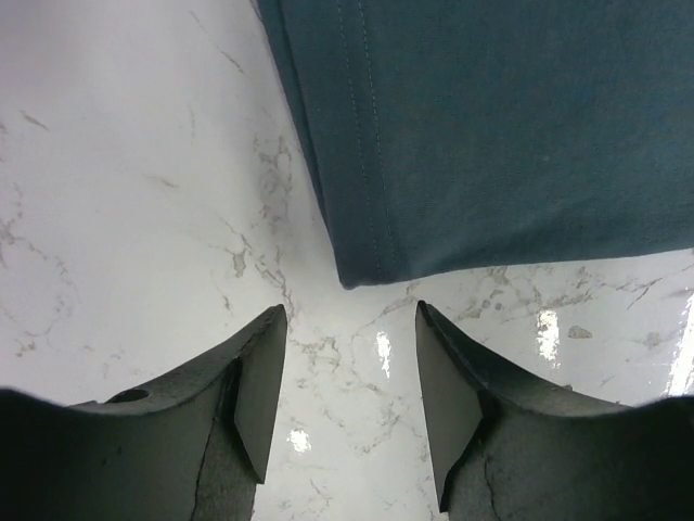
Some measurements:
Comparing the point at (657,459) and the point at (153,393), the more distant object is the point at (153,393).
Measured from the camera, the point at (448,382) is 3.8 in away.
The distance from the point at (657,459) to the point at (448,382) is 2.5 in.
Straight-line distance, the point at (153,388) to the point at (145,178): 3.8 in.
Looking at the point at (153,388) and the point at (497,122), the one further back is the point at (497,122).
